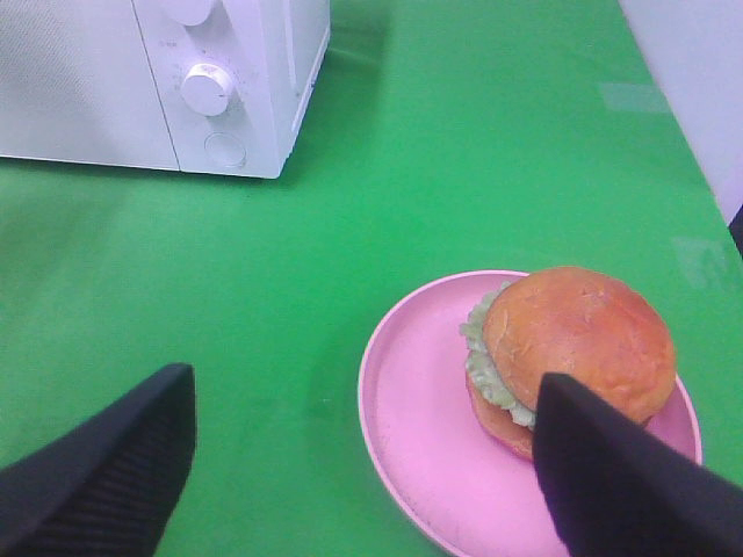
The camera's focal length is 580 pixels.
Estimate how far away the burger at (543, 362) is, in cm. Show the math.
Real size: about 11.2 cm
Opposite edges: (469, 384), (665, 326)
Size in the image = sqrt((665 - 469)^2 + (384 - 326)^2) = 204 px
Depth = focal length * real size / size in the image = 580 * 11.2 / 204 = 31.8 cm
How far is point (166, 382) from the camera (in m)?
0.103
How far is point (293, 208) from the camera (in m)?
0.516
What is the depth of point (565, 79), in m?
0.662
